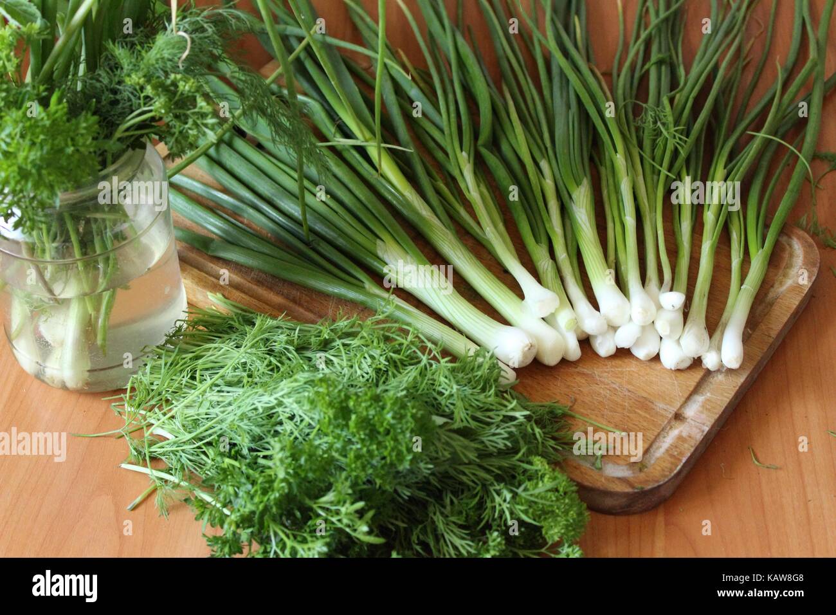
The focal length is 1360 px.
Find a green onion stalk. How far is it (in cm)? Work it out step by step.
Position in the image: (350, 230)
Endpoints: (222, 139), (531, 356)
Size in pixels = √((531 - 222)² + (356 - 139)²) = 378 px
Physical size ≈ 19.0 cm
Depth = focal length × physical size / size in pixels = 1360 × 19.0 / 378 = 68.4 cm
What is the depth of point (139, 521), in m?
0.605
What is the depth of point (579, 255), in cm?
71.1
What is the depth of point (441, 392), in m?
0.585
